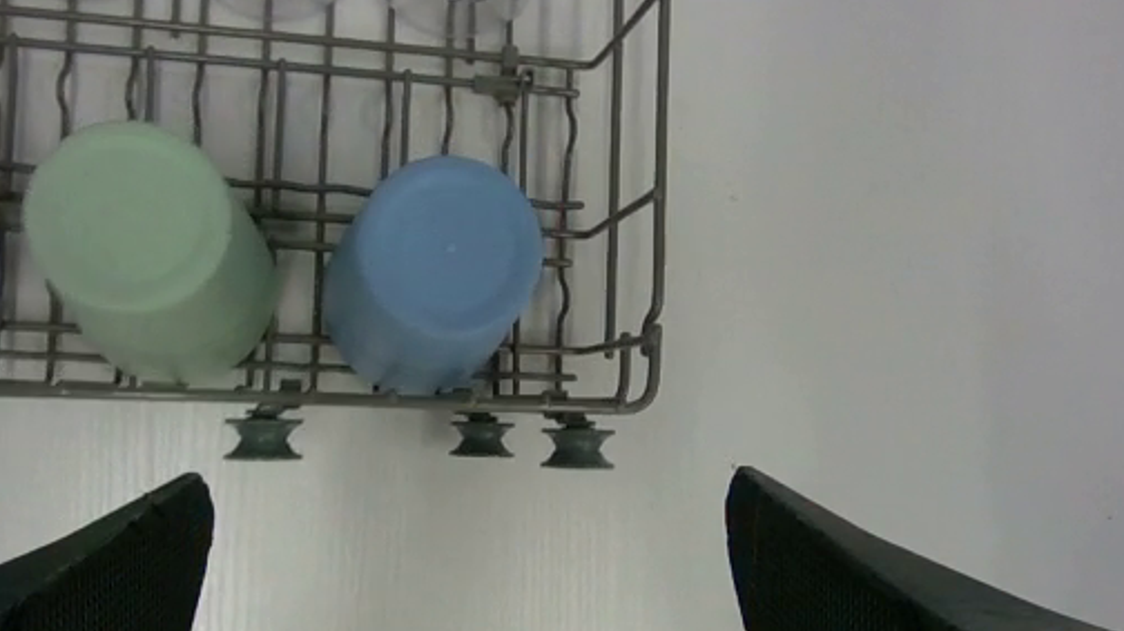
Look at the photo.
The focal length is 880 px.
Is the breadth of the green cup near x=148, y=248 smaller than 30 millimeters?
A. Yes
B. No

B. No

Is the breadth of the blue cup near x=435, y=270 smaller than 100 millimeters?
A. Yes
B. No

A. Yes

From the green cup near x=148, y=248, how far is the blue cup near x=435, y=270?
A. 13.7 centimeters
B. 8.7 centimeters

B. 8.7 centimeters

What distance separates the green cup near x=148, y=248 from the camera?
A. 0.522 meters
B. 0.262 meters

B. 0.262 meters

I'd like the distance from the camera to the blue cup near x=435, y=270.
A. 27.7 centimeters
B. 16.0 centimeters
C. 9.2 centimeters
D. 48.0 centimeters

A. 27.7 centimeters

